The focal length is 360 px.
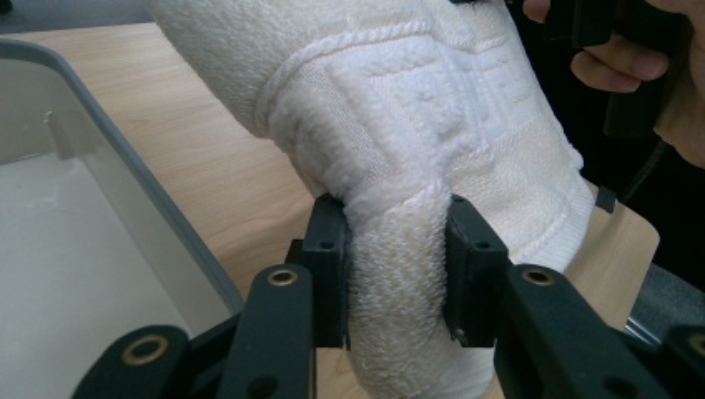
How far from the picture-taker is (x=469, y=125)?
110mm

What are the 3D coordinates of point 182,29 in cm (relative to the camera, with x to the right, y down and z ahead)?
(-4.1, -4.1, 8.5)

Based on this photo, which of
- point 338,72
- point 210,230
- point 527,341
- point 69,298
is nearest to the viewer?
point 527,341

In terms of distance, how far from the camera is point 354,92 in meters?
0.084

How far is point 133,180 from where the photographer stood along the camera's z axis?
191 mm

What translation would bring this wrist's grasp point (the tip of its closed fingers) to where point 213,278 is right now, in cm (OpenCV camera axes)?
(-6.9, 2.6, 4.0)

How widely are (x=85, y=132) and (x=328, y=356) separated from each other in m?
0.216

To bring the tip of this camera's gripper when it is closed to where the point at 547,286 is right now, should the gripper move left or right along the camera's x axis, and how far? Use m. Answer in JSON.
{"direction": "right", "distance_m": 0.026}

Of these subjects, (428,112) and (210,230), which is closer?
(428,112)

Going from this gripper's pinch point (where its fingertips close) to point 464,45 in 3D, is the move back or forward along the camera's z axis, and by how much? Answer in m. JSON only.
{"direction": "forward", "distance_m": 0.021}

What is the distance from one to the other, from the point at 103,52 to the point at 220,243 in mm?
288

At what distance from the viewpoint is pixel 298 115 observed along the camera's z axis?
0.084m

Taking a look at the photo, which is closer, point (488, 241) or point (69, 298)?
point (488, 241)

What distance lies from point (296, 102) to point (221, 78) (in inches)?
0.77

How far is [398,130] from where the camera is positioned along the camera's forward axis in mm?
87

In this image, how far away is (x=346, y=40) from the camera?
0.084m

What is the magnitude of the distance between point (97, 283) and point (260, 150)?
0.172 m

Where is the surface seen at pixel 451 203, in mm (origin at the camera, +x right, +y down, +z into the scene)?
(26, 1, 94)

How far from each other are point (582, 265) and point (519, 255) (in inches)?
10.99

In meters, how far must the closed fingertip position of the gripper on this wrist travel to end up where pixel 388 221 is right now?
0.030

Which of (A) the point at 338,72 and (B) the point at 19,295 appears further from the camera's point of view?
(B) the point at 19,295

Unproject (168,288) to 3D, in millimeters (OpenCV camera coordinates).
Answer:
(-114, 55, 223)

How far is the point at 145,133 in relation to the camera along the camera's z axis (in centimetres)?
32.2

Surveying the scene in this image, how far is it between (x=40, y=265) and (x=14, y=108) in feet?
0.366

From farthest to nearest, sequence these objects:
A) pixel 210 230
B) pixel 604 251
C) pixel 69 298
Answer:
pixel 604 251 > pixel 210 230 > pixel 69 298

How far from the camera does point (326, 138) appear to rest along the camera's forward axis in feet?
0.279

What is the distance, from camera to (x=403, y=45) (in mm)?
94
